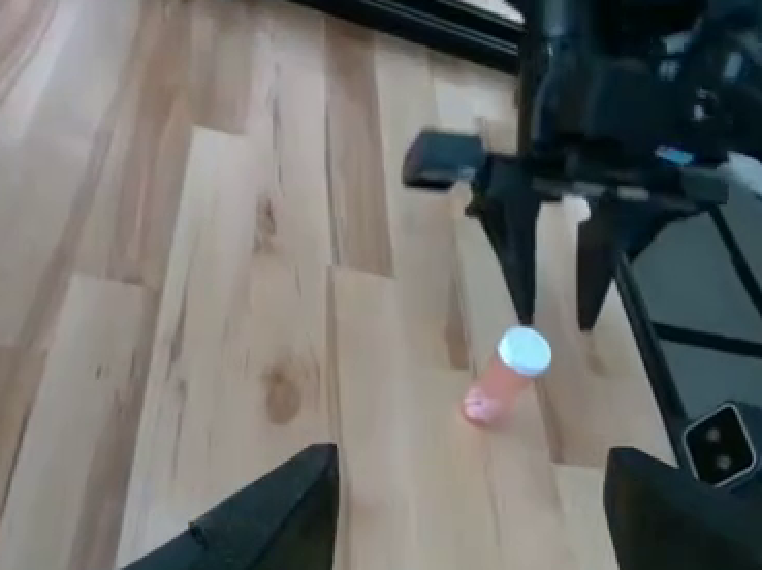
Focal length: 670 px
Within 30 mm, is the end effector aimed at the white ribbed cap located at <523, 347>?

Nope.

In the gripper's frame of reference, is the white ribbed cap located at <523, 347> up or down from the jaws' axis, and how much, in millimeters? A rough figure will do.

down 54

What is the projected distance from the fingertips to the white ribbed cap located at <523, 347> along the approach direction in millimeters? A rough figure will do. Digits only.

226

